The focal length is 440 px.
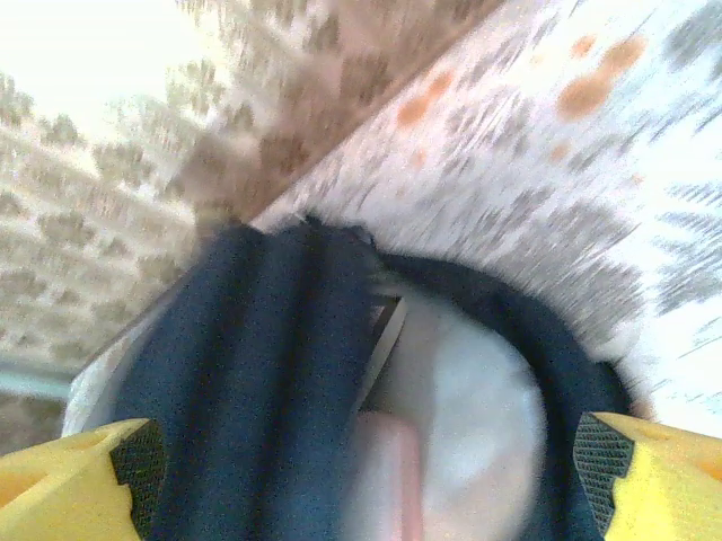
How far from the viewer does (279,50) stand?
1.561 ft

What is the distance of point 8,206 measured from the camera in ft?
1.786

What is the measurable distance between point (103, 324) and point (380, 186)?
22.78 inches

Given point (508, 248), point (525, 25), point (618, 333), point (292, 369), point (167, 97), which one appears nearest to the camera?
point (292, 369)

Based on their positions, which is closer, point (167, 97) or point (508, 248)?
point (508, 248)

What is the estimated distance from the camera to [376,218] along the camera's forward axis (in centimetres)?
45.5

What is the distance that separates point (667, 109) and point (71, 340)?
0.899 m

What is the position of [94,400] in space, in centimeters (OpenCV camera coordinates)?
(-43.8, 21.1, 70.6)

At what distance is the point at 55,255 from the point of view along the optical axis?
0.618 meters

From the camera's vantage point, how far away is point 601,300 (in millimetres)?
291

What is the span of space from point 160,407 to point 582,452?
0.528 ft

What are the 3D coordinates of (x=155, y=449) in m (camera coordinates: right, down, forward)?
(-0.044, 0.037, 0.091)

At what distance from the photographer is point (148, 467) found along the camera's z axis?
0.288 ft

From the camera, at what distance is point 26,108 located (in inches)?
18.16

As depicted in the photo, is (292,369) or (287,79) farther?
(287,79)

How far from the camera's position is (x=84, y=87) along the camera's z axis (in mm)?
459

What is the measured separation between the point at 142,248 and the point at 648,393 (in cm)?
63.8

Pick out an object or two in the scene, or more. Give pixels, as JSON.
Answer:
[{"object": "pinkish strip", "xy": [390, 479]}, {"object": "pale grey panel", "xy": [474, 428]}]
